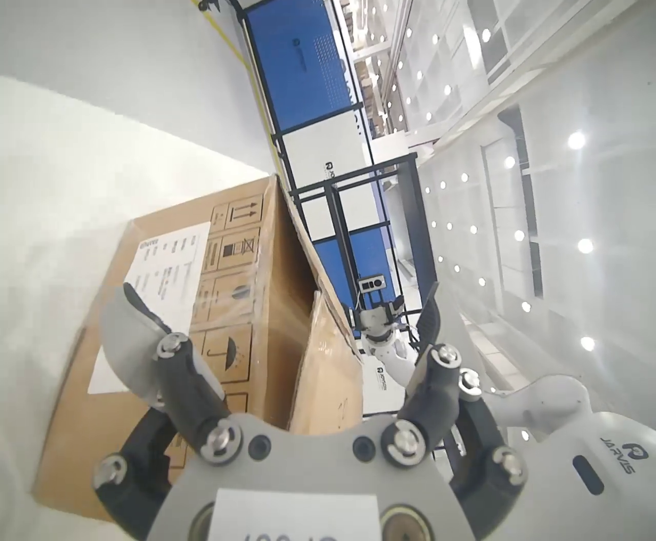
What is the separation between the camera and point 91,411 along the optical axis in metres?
0.141

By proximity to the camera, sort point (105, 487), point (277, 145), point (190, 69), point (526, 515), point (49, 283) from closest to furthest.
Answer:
point (105, 487) < point (49, 283) < point (526, 515) < point (190, 69) < point (277, 145)

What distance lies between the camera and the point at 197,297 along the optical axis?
0.551 feet

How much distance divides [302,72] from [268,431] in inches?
137.94

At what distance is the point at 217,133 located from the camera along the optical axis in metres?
1.761

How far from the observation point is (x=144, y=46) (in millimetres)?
1176

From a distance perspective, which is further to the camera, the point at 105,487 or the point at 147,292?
the point at 147,292

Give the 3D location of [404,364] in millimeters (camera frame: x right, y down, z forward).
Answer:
(222, 219, 595)

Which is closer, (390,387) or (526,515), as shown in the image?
(526,515)

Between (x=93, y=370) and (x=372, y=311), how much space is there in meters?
0.458

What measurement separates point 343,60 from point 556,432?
11.193 feet

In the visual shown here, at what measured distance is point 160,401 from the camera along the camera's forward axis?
0.080 metres

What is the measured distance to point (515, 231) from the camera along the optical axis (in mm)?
4555

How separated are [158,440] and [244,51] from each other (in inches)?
144.13

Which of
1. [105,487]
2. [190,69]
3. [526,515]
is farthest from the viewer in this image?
[190,69]

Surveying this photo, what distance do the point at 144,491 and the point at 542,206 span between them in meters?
5.656

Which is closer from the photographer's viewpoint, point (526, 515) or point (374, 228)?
point (526, 515)

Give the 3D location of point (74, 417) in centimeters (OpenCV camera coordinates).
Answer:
(-15.1, 9.0, 14.2)

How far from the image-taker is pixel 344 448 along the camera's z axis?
59 millimetres

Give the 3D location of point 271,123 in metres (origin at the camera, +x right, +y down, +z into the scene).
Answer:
(-0.503, -1.810, 2.888)

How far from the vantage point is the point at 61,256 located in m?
0.172

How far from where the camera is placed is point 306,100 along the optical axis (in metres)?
2.747

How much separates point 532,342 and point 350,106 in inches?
219.91
